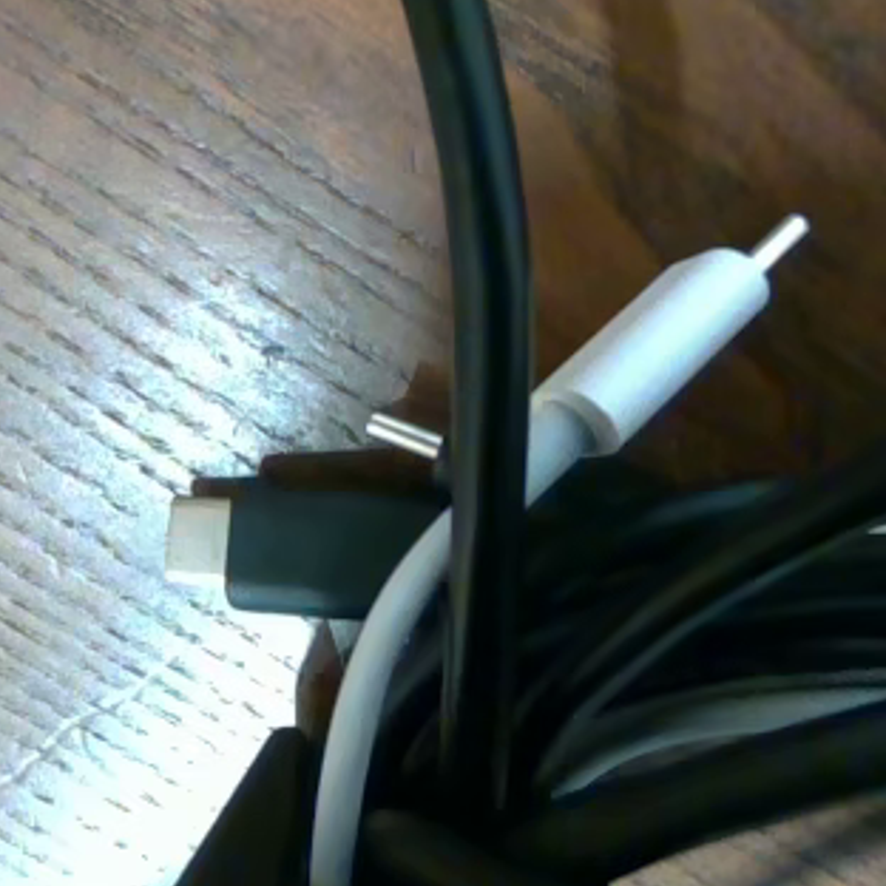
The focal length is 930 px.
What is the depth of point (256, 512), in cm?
8.5
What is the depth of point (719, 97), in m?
0.071
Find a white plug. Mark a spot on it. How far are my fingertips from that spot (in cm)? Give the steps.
Where the fingertips would meet: at (389, 785), depth: about 9.5 cm
White plug: at (648, 353), depth: about 7.2 cm
Ahead = object depth - fingertip depth = 7.2 - 9.5 = -2.3 cm
Right of the fingertips: about 2.0 cm
Down from the fingertips: about -4.2 cm
Total distance = sqrt(ahead^2 + right^2 + down^2) = sqrt((-2.3)^2 + 2.0^2 + (-4.2)^2) = 5.2 cm
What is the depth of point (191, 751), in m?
0.101
